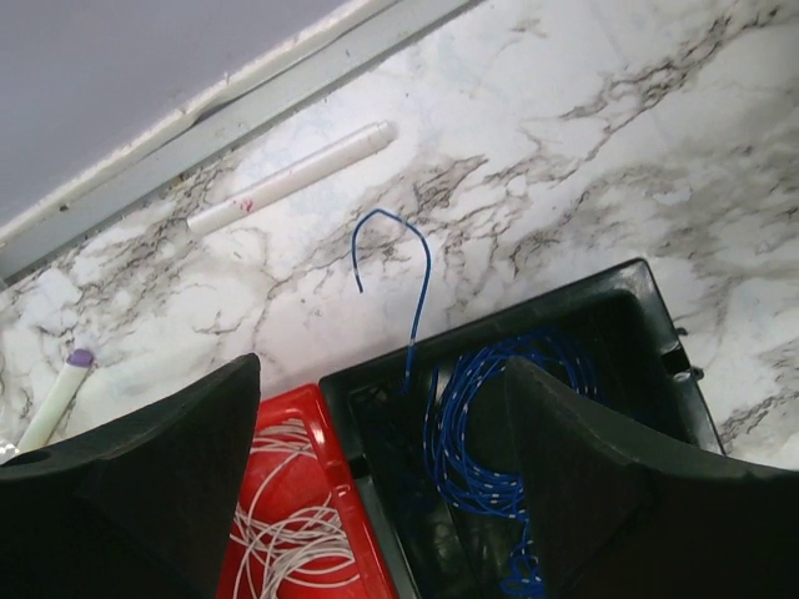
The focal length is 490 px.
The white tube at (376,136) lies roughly 15 cm from the fingertips.
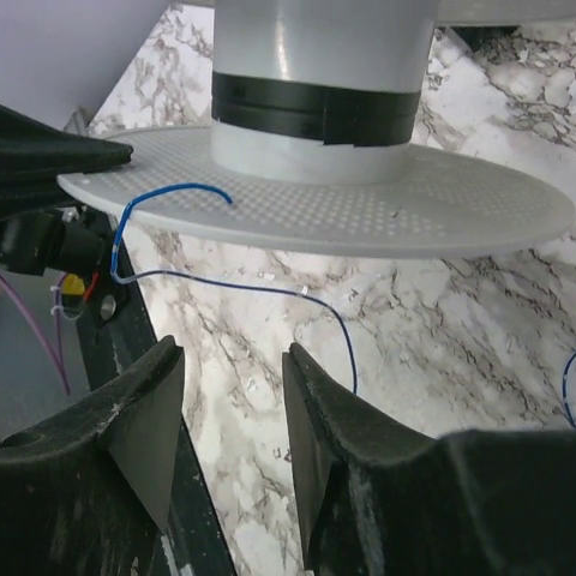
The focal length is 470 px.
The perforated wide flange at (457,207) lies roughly 8 cm from the fingertips.
